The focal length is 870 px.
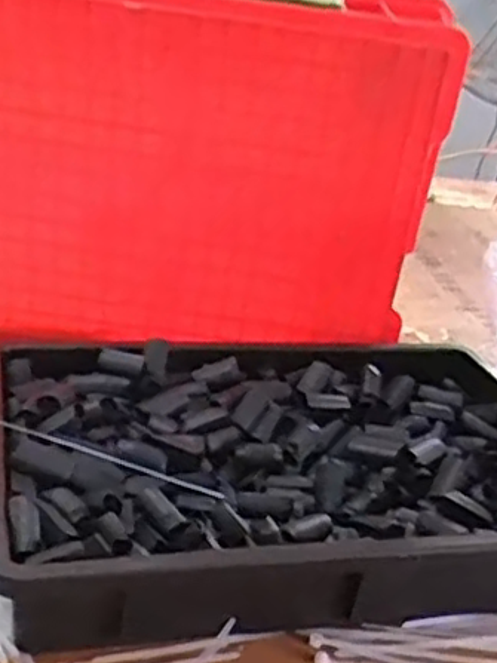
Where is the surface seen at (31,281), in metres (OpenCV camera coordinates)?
(-0.176, -0.041, 0.705)

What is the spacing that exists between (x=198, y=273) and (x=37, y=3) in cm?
22.7

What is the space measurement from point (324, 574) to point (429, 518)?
0.10 meters

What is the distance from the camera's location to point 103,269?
0.70m

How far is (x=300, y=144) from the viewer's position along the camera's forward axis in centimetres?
63.8

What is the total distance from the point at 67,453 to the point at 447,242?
0.79 m

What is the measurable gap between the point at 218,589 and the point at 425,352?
280mm

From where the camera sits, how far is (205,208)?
0.67m

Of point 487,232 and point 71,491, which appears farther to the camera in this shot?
point 487,232

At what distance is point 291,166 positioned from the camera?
0.65 meters

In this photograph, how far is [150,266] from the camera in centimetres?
70.0

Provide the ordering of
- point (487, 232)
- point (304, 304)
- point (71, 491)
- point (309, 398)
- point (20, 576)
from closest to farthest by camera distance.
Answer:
point (20, 576)
point (71, 491)
point (309, 398)
point (304, 304)
point (487, 232)

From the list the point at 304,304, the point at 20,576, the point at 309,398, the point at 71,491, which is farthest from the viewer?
the point at 304,304

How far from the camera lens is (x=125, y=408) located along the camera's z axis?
54.9 cm

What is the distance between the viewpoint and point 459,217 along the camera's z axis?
4.098 ft

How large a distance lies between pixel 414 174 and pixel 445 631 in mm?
322

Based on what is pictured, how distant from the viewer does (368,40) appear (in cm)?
60.6

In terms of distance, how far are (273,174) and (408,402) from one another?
195mm

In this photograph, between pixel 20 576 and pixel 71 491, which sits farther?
pixel 71 491

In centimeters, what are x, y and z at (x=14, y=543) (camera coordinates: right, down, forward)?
(-11.2, 10.1, 40.8)

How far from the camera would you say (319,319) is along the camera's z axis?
70.2 centimetres

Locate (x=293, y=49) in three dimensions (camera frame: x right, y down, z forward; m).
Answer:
(0.030, -0.193, 0.612)
